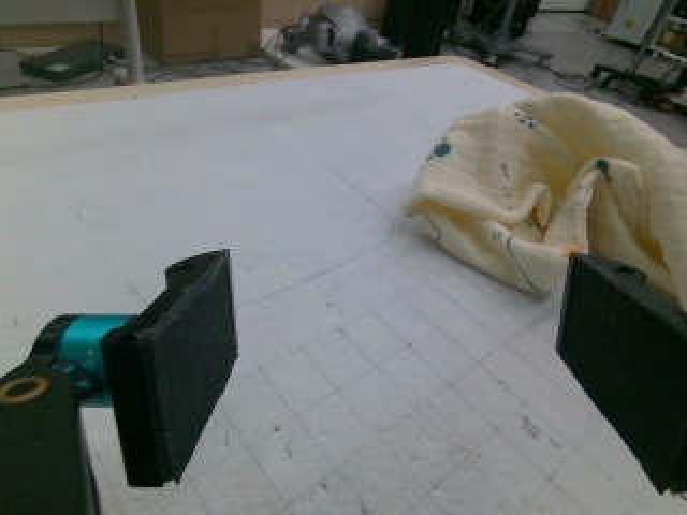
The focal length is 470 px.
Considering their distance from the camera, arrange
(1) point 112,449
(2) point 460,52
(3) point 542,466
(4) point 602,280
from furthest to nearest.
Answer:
(2) point 460,52
(3) point 542,466
(1) point 112,449
(4) point 602,280

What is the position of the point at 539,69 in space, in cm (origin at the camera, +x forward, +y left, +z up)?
(318.7, -136.5, 130.6)

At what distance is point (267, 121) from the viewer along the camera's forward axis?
13.81 inches

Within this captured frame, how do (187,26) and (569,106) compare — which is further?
(187,26)

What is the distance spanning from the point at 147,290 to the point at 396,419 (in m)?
0.116

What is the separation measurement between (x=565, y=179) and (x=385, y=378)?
161mm

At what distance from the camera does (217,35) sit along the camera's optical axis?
2.199 metres

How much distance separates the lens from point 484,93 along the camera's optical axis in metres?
0.491

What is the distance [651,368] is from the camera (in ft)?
0.231

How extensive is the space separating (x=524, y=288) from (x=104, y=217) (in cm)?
21.6

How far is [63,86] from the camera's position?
1806mm

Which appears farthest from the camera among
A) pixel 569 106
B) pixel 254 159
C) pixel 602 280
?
pixel 254 159

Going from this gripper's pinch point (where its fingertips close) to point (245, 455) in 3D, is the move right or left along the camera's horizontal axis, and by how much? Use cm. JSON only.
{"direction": "left", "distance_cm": 4.4}

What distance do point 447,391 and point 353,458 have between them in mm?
49

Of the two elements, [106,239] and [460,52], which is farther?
[460,52]

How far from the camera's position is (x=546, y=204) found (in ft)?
0.842

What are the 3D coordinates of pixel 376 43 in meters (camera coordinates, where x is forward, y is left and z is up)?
(2.344, -0.170, 1.084)

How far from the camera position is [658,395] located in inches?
2.71

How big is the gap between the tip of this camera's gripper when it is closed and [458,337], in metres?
0.104

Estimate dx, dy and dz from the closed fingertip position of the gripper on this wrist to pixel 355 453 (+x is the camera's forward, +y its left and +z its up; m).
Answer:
(0.043, 0.008, -0.060)

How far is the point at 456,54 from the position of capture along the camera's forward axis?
3.138 metres

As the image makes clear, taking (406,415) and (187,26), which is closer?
(406,415)

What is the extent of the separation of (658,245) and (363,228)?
15.0 centimetres

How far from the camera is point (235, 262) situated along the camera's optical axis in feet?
0.726

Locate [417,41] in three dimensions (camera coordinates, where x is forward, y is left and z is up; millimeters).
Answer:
(1347, -217, 630)

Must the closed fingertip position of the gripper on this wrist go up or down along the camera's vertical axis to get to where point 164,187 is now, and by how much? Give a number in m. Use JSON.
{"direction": "up", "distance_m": 0.045}

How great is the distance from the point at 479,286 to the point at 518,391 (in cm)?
6.3
